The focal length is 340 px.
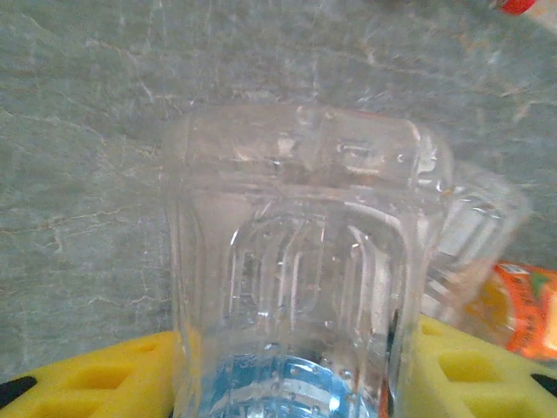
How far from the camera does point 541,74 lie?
287 mm

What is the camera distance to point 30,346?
19.8cm

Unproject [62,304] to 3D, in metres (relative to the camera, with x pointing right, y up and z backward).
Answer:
(-0.127, -0.056, -0.203)

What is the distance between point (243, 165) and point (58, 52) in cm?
13.6

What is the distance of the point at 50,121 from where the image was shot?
0.688 feet

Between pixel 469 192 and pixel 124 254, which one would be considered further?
pixel 124 254

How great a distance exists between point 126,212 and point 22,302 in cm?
7.8

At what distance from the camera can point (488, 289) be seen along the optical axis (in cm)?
20.9

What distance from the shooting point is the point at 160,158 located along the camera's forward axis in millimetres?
221

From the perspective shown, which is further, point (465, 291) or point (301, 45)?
point (301, 45)

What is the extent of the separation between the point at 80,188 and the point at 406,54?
252 millimetres

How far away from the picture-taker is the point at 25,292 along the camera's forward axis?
0.200 metres

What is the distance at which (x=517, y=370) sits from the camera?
62 mm

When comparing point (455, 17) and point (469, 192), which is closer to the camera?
point (469, 192)

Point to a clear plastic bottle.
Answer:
[296, 262]

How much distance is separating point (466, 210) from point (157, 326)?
0.634 feet

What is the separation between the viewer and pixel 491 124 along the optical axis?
0.273m

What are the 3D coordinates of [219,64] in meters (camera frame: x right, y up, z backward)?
(-0.037, 0.100, -0.233)
